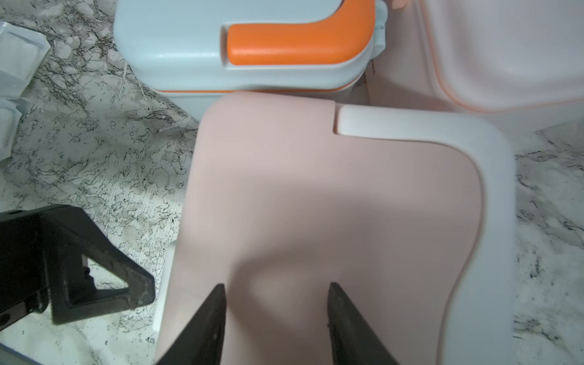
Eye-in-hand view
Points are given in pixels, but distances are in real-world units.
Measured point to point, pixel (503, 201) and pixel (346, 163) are 6.5 cm apart.
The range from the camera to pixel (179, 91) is 12.6 cm.
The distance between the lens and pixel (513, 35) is 10.2 cm.
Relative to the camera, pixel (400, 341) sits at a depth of 9.6 cm.
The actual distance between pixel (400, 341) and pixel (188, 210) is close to 10.9 cm.
